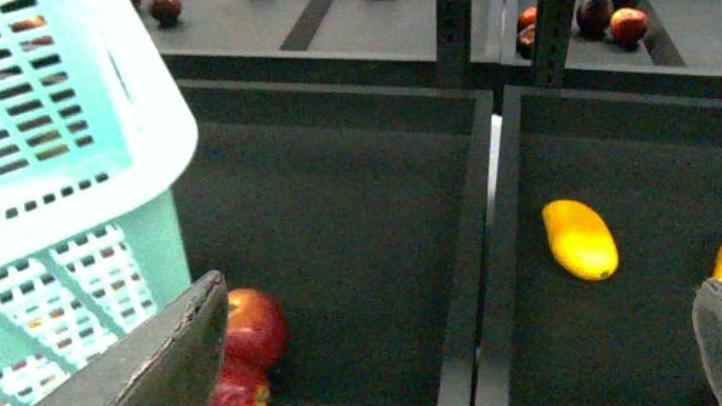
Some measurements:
The basket near (42, 147), left or right of the fingertips, and how much? Tell me briefly.
Close to 28.6 centimeters to the left.
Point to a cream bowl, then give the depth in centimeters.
This image doesn't seem to have a cream bowl in it.
